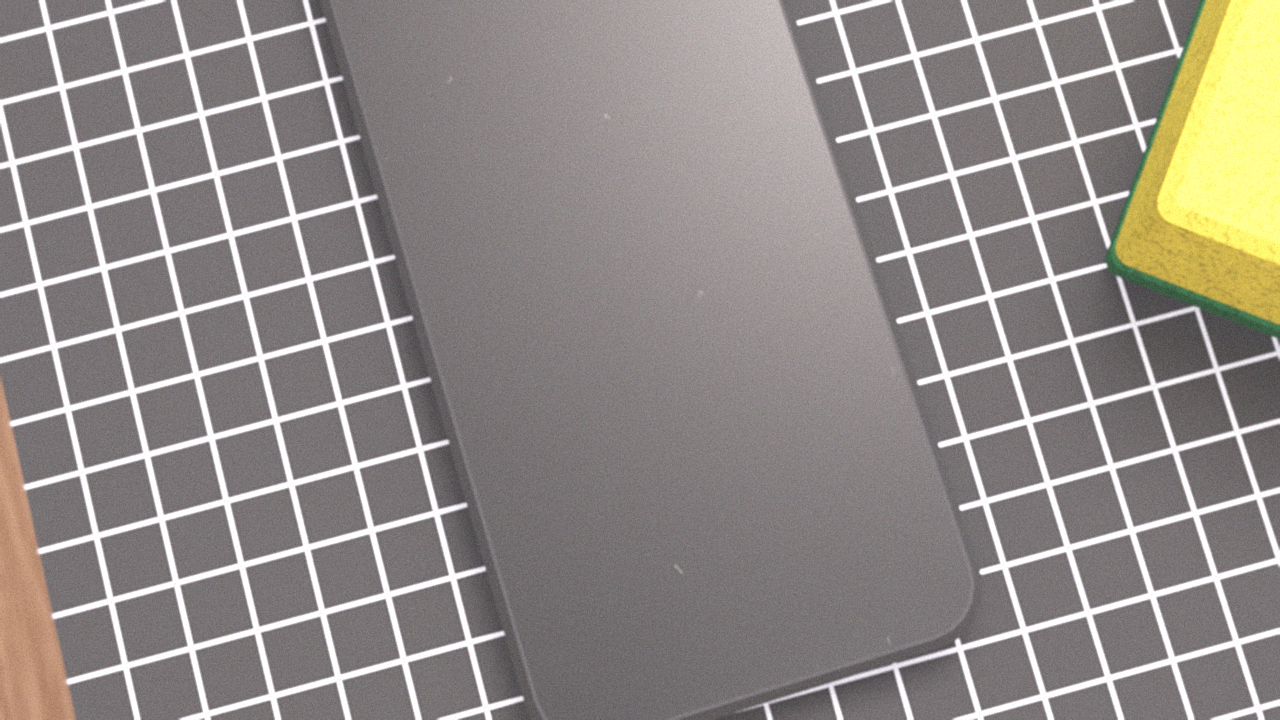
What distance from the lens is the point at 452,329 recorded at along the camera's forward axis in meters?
0.307

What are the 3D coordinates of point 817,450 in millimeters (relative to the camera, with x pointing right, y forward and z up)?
(26, 304, -13)

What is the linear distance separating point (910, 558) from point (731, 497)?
27 mm

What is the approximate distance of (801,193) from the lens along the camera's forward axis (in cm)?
31.1

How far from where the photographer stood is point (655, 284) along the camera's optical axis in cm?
30.8

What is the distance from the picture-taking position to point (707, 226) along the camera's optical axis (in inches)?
12.21

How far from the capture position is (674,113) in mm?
313

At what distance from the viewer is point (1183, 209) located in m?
0.283

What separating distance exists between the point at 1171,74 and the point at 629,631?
0.395ft

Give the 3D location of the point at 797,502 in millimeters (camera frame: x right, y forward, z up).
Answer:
(23, 302, -21)

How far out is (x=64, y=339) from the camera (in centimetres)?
31.5

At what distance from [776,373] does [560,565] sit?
42mm

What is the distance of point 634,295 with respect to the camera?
0.308 m

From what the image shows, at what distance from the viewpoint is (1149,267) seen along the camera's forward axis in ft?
1.004

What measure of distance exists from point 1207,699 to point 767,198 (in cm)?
9.8

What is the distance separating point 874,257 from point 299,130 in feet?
0.296

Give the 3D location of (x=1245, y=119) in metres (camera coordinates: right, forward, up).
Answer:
(0.083, 0.285, 0.033)
